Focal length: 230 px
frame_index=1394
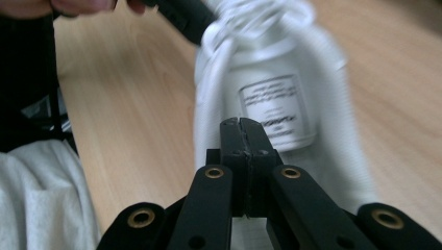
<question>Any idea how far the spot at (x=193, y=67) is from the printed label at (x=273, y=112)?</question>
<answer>13.0cm</answer>
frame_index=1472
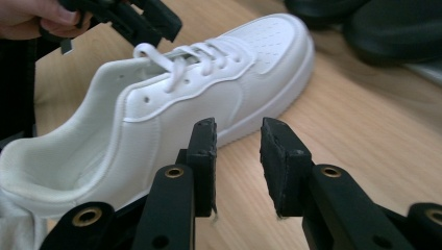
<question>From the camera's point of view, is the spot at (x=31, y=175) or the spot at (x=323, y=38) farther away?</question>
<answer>The spot at (x=323, y=38)</answer>
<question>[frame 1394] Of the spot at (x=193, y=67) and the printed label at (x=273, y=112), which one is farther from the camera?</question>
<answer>The spot at (x=193, y=67)</answer>
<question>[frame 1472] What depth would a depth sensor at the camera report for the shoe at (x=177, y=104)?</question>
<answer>15.2cm</answer>
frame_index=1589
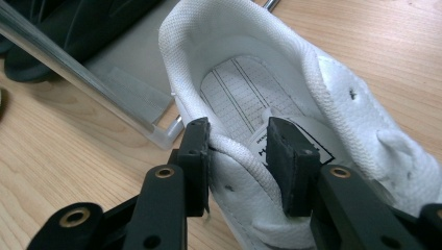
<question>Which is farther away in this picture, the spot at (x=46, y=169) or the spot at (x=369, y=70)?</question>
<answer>The spot at (x=46, y=169)</answer>
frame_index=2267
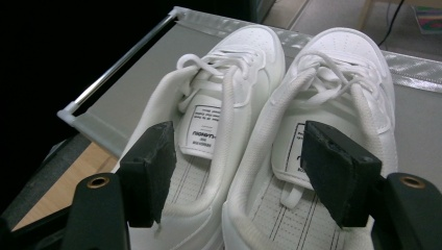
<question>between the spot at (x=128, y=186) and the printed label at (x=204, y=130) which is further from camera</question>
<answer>The printed label at (x=204, y=130)</answer>
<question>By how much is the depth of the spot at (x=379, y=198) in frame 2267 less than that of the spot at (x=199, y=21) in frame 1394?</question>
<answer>8.4cm</answer>
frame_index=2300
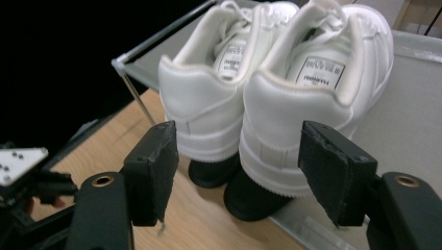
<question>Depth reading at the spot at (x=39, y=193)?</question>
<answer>31.5cm</answer>
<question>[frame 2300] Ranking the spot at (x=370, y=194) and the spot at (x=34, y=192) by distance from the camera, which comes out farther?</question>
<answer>The spot at (x=34, y=192)</answer>
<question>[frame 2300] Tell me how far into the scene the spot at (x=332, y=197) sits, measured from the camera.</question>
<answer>7.7cm</answer>
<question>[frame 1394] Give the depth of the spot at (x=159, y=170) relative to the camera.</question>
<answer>20.7cm</answer>
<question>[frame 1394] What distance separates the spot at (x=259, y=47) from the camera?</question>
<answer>15.0cm</answer>
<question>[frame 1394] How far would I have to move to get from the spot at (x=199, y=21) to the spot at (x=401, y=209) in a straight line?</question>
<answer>17.8cm</answer>
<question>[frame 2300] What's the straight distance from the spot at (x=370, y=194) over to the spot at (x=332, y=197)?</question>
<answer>1.3cm</answer>
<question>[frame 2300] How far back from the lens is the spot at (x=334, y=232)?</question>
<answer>34.0cm</answer>
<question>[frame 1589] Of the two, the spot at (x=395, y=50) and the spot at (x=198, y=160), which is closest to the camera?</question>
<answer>The spot at (x=198, y=160)</answer>
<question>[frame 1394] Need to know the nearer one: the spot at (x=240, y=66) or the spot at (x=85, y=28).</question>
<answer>The spot at (x=240, y=66)</answer>
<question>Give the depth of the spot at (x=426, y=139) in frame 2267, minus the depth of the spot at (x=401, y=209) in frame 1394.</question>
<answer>7.7cm</answer>
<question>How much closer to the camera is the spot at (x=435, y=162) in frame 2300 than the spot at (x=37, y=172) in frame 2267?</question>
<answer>95.3cm</answer>
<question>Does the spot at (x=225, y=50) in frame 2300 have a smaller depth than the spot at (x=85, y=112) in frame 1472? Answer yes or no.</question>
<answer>No</answer>
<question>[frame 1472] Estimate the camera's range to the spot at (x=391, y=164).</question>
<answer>17.4cm</answer>
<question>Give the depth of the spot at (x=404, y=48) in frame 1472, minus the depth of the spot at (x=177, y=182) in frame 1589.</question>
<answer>12.6cm</answer>
